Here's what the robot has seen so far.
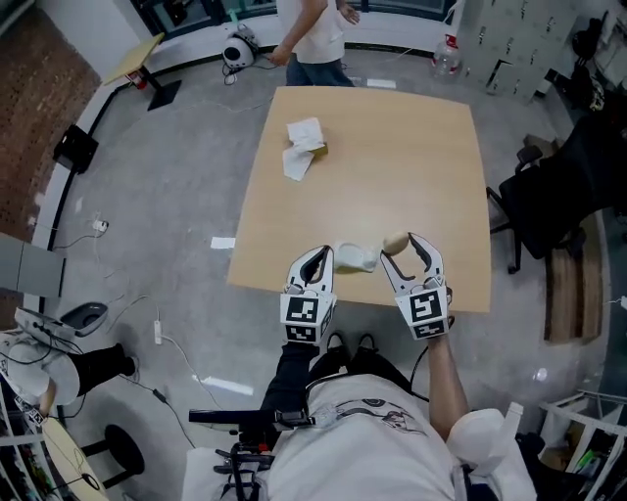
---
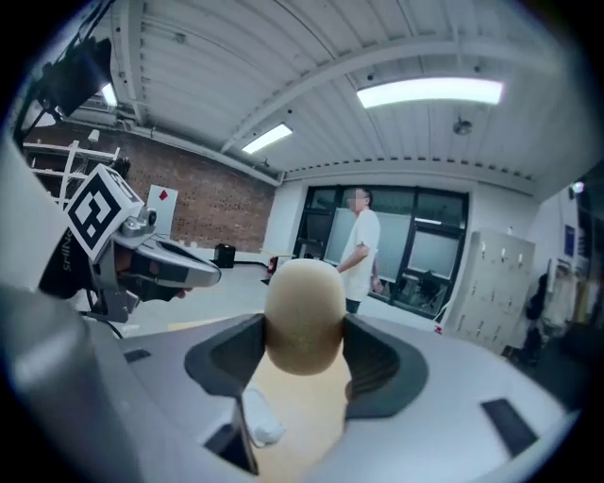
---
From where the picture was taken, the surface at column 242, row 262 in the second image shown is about 13.4 feet away.
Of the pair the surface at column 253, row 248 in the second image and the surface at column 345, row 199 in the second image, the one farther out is the surface at column 253, row 248 in the second image.
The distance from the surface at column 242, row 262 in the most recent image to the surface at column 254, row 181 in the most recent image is 7.9 feet.
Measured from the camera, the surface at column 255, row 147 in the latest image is 7.6 feet away.
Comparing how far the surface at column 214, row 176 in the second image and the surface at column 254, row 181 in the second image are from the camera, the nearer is the surface at column 214, row 176 in the second image.
